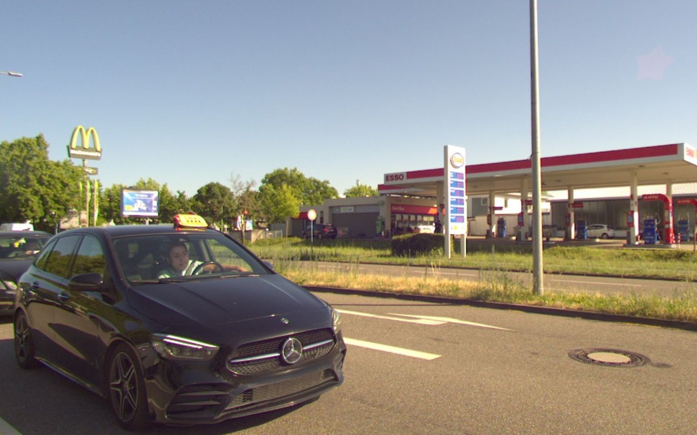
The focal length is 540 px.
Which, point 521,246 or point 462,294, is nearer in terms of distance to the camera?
point 462,294

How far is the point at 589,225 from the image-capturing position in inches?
1768

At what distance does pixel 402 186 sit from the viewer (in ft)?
154

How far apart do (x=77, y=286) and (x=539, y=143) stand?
7.79 meters

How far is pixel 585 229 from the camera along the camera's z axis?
149 feet

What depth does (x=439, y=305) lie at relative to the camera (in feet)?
32.9

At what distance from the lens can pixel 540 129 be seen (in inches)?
378

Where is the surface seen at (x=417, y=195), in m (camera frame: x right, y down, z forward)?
(7.37, -2.28, 56.68)

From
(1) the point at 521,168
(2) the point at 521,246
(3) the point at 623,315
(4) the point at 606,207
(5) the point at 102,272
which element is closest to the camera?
(5) the point at 102,272

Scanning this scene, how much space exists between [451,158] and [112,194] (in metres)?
62.2

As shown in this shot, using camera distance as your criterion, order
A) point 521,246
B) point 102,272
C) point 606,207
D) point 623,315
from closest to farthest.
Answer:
point 102,272
point 623,315
point 521,246
point 606,207

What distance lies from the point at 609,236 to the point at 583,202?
584cm

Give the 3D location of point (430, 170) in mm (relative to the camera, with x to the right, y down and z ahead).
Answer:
(6599, -3592, 42293)

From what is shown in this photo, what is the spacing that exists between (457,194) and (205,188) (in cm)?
5041

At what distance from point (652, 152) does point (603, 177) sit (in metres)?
9.12

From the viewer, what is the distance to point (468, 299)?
995cm

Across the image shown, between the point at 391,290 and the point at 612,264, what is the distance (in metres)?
18.2

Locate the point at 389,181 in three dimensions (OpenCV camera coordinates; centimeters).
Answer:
(352, -296, 4547)

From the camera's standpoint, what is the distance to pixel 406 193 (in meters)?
52.5

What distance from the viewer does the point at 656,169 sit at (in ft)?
110

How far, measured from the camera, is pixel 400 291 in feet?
36.5

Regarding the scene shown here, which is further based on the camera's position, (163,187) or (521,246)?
(163,187)

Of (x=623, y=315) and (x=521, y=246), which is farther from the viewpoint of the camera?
(x=521, y=246)
